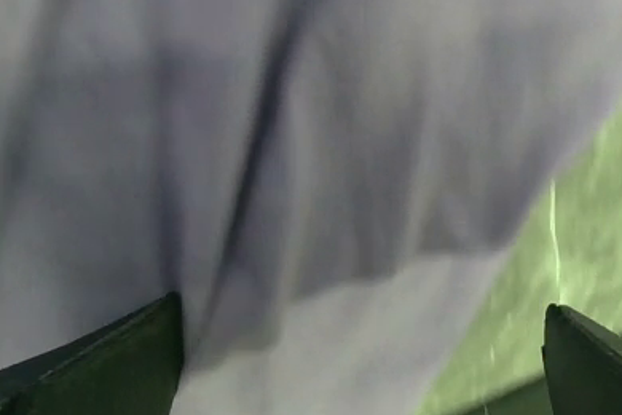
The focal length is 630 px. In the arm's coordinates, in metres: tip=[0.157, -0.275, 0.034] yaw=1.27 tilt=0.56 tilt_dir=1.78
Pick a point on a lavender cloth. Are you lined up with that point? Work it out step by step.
Lavender cloth: at (281, 88)
Going straight down, the gripper lands at: (319, 256)
Gap right in the image ≈ -0.006 m
Gap up in the image ≈ 0.049 m
Image right, in the arm's axes = (cos(yaw), sin(yaw)) = (cos(1.27), sin(1.27)) = (0.296, 0.955)
Image up, in the arm's axes = (-sin(yaw), cos(yaw)) = (-0.955, 0.296)
Move = gap right * image right + gap up * image up = -0.006 * (0.296, 0.955) + 0.049 * (-0.955, 0.296) = (-0.049, 0.009) m
New position = tip + move = (0.157, -0.275) + (-0.049, 0.009) = (0.108, -0.266) m
Length of the move = sqrt((-0.049)^2 + 0.009^2) = 0.050 m
Lined up (within 0.02 m)? 0.050 >= 0.02, so no
